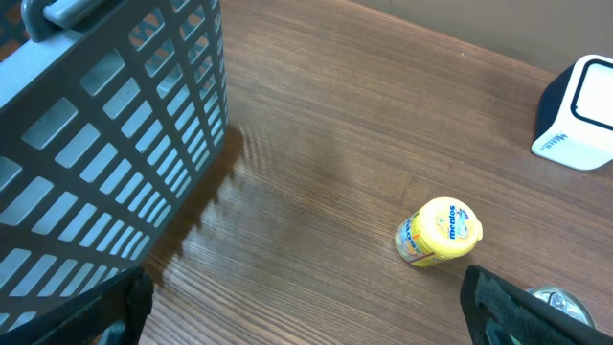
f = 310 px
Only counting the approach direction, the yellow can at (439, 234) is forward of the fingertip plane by 0.161m.
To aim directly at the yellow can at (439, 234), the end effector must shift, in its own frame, down.
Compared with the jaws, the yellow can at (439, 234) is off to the right.
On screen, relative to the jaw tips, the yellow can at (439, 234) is higher.
